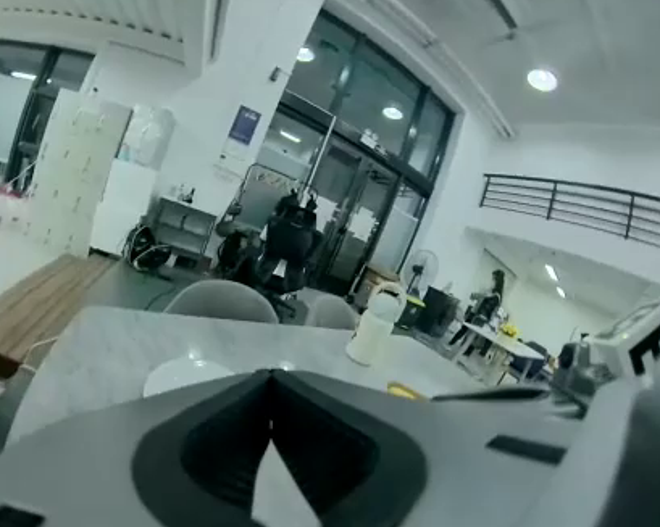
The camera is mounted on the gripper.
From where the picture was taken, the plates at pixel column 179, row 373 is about one foot away.
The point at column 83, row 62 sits five feet from the camera.
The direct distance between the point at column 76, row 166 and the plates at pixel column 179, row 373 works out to nine feet.
